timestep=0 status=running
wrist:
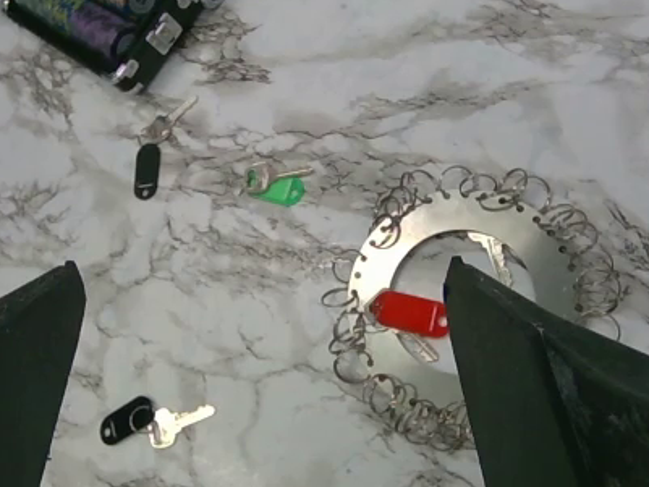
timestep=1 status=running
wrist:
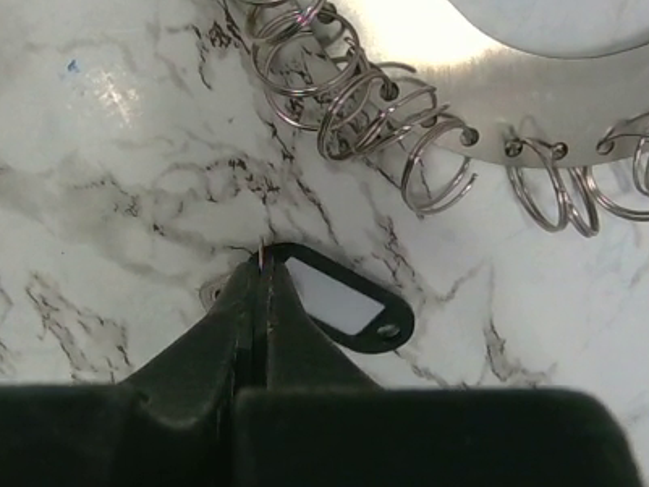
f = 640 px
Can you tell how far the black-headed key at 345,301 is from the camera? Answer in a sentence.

From where the picture was taken, the black-headed key at 345,301 is about 16.9 cm away.

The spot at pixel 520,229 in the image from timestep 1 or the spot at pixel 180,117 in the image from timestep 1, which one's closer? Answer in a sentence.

Depth-wise, of the spot at pixel 180,117 in the image from timestep 1 and the spot at pixel 520,229 in the image from timestep 1, the nearer is the spot at pixel 180,117 in the image from timestep 1.

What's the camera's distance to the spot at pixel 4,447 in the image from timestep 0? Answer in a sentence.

The camera sees the spot at pixel 4,447 in the image from timestep 0 at a depth of 10.7 cm.

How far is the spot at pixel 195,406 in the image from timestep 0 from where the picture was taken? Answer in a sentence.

The camera depth at the spot at pixel 195,406 in the image from timestep 0 is 43.6 cm.

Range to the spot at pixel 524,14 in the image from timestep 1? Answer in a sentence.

The z-distance from the camera to the spot at pixel 524,14 in the image from timestep 1 is 14.1 cm.

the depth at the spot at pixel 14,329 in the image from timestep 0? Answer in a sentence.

The camera is separated from the spot at pixel 14,329 in the image from timestep 0 by 11.0 cm.

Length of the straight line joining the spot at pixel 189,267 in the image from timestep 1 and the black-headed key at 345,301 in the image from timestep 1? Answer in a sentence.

The segment joining the spot at pixel 189,267 in the image from timestep 1 and the black-headed key at 345,301 in the image from timestep 1 has a length of 4.1 cm.

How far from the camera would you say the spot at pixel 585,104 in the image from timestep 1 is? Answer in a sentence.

The depth of the spot at pixel 585,104 in the image from timestep 1 is 15.0 cm.

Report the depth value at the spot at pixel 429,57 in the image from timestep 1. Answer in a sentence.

From the lens, the spot at pixel 429,57 in the image from timestep 1 is about 14.0 cm away.

